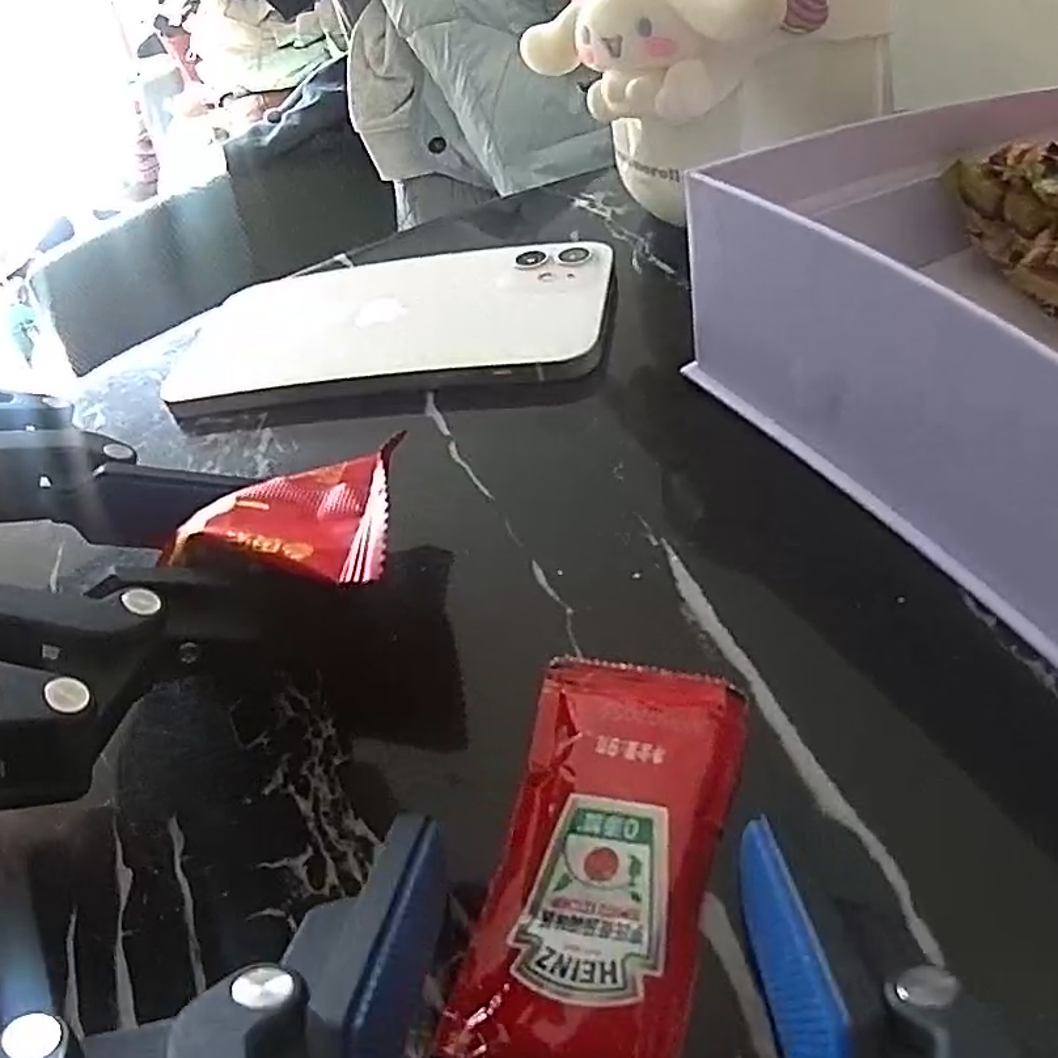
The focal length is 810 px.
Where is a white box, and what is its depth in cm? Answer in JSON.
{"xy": [857, 322], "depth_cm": 14.3}
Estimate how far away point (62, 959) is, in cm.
13.0
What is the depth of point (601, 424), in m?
0.201
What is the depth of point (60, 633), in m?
0.107
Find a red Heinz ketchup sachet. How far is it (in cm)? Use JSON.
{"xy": [572, 997], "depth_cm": 11.2}
